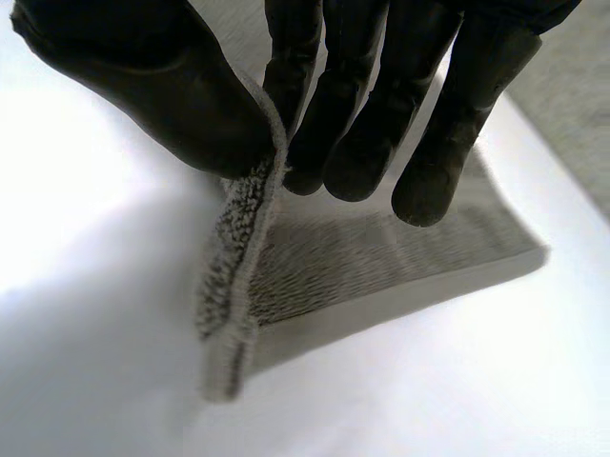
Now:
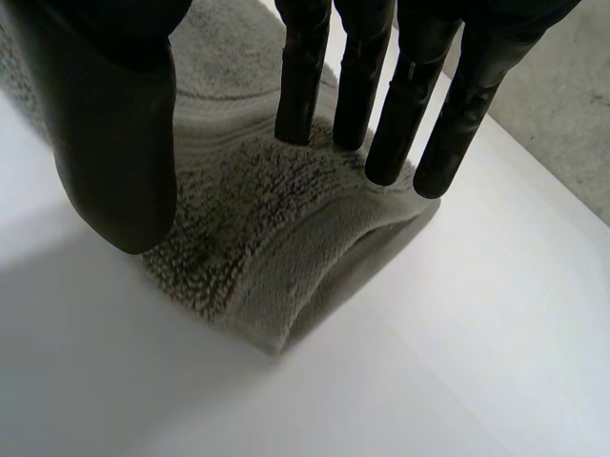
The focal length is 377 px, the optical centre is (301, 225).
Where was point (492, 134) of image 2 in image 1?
[598, 238]
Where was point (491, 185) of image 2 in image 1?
[583, 301]
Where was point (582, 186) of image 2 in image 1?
out of view
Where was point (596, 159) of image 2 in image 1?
out of view
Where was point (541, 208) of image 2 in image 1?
out of view
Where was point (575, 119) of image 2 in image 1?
out of view
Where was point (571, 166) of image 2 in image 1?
out of view
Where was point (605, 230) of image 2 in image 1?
out of view
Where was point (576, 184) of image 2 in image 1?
out of view
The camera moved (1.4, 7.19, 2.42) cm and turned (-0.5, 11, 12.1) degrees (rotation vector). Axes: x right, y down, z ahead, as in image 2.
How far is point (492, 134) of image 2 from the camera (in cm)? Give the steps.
Match in image 1: (598, 238)
Lens distortion: small
With the camera's turn undone = (598, 238) rotated by (0.5, -11, -12.1) degrees = (492, 185)
Shift in y = 185 - 134 = 51 px
Pixels from centre = 185 - 225 = -40 px
Depth = (focal length * move down - pixels from centre * move ahead) / shift = (377 * 7.19 - (-40) * 2.42) / 51 = (2710.63 - (-96.8)) / 51 = 2807.43 / 51 = 55.0 cm
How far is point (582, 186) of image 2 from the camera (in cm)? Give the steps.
Match in image 1: out of view, so can't triangulate
Depth by eye ~ 56.4 cm
